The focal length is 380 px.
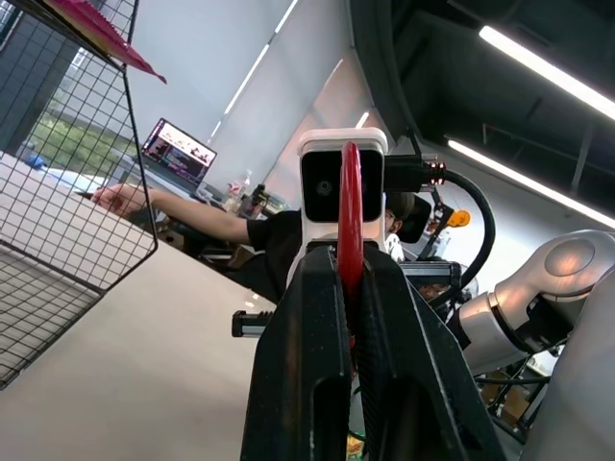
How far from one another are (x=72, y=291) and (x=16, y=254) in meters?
0.068

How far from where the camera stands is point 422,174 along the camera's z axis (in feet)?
0.617

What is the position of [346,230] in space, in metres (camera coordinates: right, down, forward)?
(0.008, 0.000, 0.081)

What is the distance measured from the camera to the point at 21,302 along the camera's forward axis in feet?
0.987

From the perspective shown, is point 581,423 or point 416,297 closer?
point 416,297

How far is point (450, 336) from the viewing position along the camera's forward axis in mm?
67

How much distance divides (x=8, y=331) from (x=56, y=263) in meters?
0.135

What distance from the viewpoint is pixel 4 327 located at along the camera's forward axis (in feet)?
0.869

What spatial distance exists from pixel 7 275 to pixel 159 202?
27.95 inches

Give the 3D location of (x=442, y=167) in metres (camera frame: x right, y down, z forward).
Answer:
(0.067, -0.032, 0.188)

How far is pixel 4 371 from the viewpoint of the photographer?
23.3 cm

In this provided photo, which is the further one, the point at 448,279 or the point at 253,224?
the point at 253,224

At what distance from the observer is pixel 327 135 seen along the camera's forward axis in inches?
7.25

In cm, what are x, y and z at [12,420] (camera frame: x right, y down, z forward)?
(-16.5, 10.6, 20.8)

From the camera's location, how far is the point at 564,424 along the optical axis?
0.269 metres

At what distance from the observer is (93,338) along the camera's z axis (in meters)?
0.311

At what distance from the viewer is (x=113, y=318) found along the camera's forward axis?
35.5cm

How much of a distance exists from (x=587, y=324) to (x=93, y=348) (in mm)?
374

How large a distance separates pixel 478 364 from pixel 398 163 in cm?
24.8

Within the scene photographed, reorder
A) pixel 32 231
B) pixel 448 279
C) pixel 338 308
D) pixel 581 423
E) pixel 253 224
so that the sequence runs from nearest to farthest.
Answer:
pixel 338 308, pixel 448 279, pixel 581 423, pixel 32 231, pixel 253 224

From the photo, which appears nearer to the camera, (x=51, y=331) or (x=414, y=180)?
(x=414, y=180)

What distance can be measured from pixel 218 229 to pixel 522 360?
81.6 cm

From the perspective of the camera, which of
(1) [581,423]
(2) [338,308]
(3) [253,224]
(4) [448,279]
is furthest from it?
(3) [253,224]
